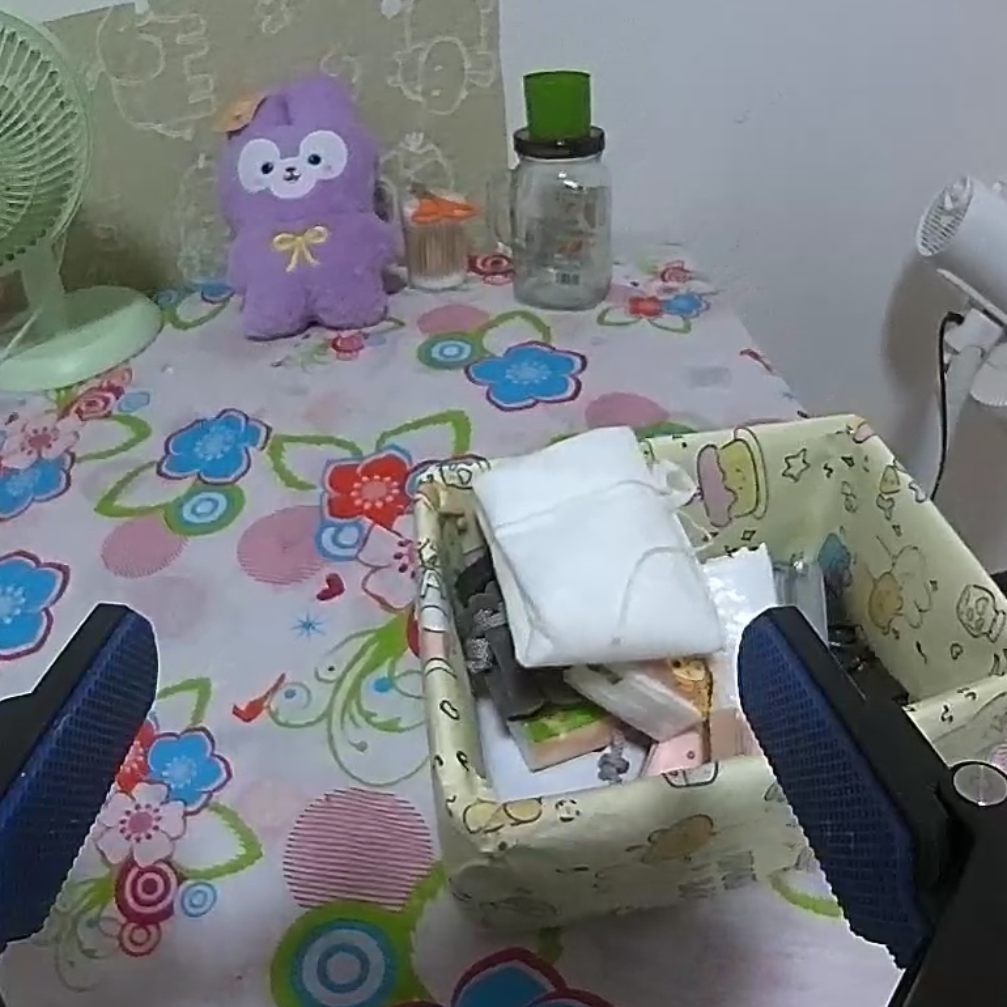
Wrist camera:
Q1. If a person has spotted the green lid, is looking leftward in the picture the right advice for finding the purple plush toy?
a) no b) yes
A1. b

Q2. If a tool sweeps the green lid leftward in the camera image, does the green lid get closer to the purple plush toy?
a) no b) yes
A2. b

Q3. To slide the pale yellow fabric basket at (x=727, y=823) toward the centre of the photo, which side of it should I push, right or left?
a) right b) left
A3. a

